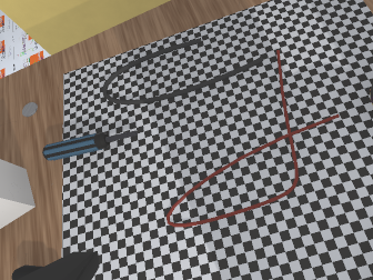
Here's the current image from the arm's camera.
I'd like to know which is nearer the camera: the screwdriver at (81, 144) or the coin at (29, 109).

the screwdriver

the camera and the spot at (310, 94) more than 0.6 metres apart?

no

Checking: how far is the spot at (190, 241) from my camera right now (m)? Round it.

0.26 metres

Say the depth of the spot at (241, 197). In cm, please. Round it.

26 centimetres

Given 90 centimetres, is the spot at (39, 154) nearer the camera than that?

yes

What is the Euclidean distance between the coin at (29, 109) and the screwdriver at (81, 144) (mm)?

124 millimetres

